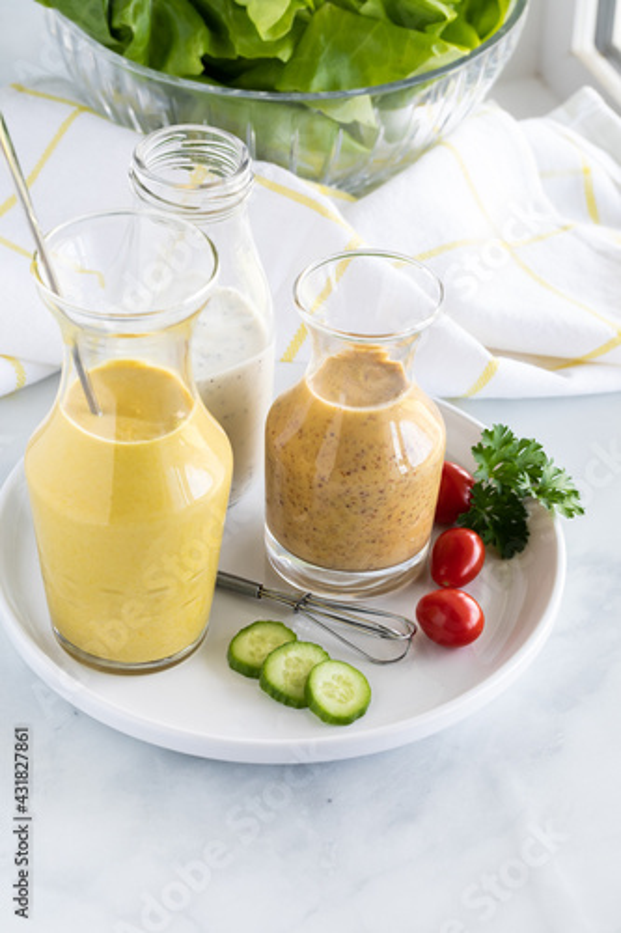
**Question:** Give me the direct distance from the parsley sprig at (513, 487) to the cherry tomato at (450, 616). Round it.
**Answer:** 8cm

**Question:** Distance of the parsley sprig at (513, 487) from the lens? Round it.
**Answer:** 75cm

**Question:** how much farther is the spot at (538, 340) compared to the cucumber slice at (256, 646)
Round it.
**Answer:** 19cm

**Question:** Need depth of the cherry tomato at (450, 616) from the camera. Round it.
**Answer:** 70cm

**Question:** If I'm looking through this camera, how far away is the glass bottle at (133, 446)? Round it.
**Answer:** 63cm

**Question:** Guess how far the spot at (469, 333) is from the lens. Round it.
**Answer:** 88cm

**Question:** Estimate the camera's range to the creamy white dressing bottle at (241, 286). Round it.
**Answer:** 72cm

